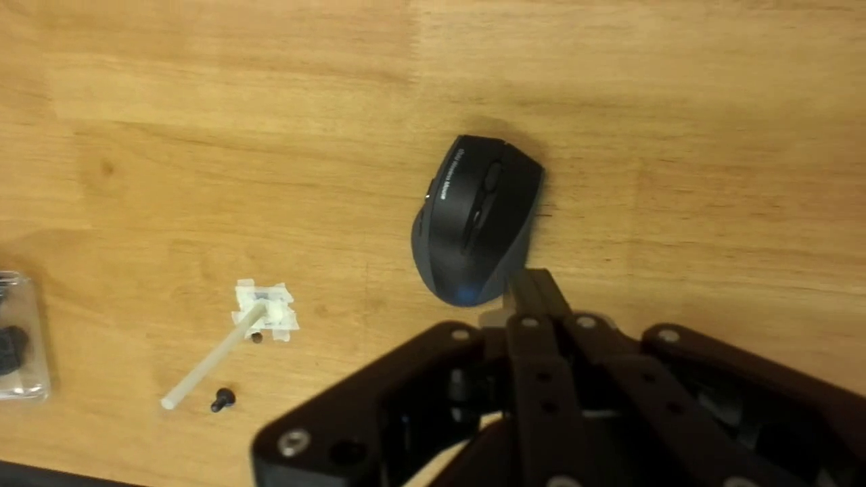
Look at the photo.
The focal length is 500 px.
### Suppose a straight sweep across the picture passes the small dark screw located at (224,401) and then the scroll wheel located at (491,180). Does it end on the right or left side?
right

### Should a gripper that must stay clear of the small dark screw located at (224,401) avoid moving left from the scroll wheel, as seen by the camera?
yes

